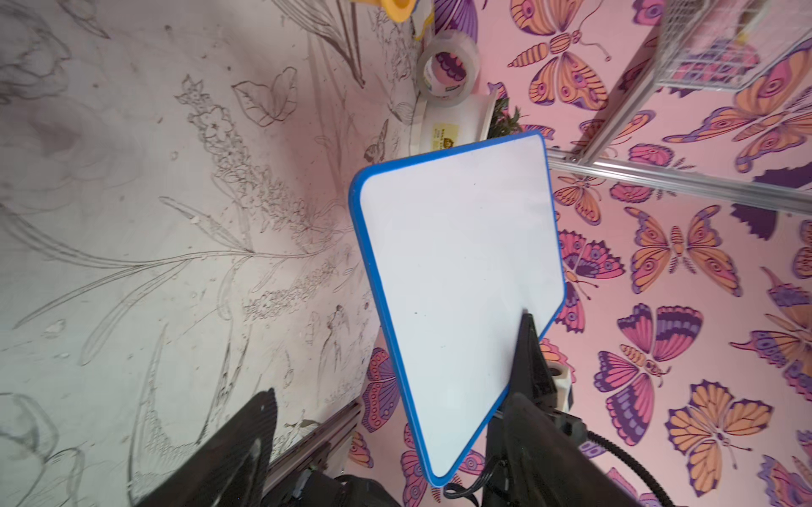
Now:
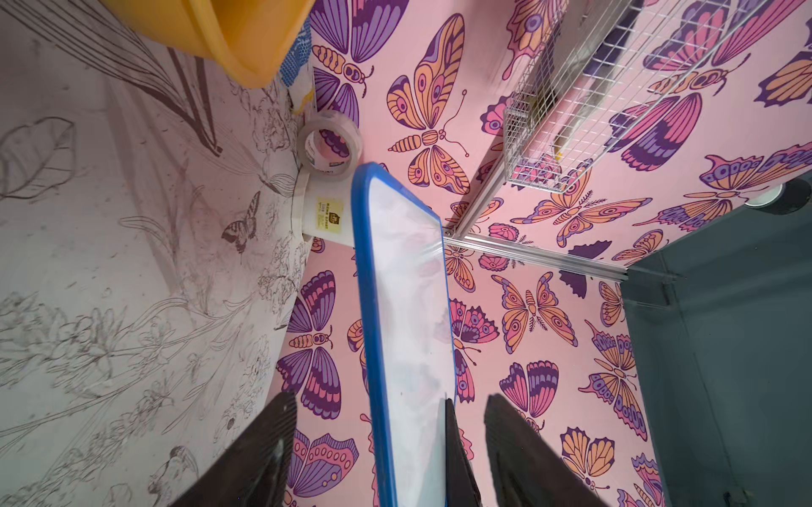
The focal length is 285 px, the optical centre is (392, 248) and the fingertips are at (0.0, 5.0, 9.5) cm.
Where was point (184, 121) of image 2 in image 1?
[344, 61]
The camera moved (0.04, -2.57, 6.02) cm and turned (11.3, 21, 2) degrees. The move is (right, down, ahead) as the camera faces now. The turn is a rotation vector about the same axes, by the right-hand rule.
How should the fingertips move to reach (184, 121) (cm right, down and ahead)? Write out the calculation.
Match in image 1: (344, 61)
Lens distortion: small
Corrected for the turn = (344, 61) rotated by (-11.3, -21, -2) degrees = (230, 118)
Parallax in x = 230 - 184 = 46 px
Pixels from centre = 230 - 392 = -162 px
Depth = (focal length * move right - pixels from centre * move ahead) / parallax = (285 * 0.04 - (-162) * 6.02) / 46 = (11.4 - (-975.24)) / 46 = 986.64 / 46 = 21.4 cm
Right of the camera ≈ -15.6 cm
Down from the camera ≈ -8.9 cm
Offset = (right, down, depth) - fingertips = (-15.6, -8.9, 21.4) - (0.0, 5.0, 9.5) = (-15.6, -13.9, 11.9) cm
Between the fingers? no
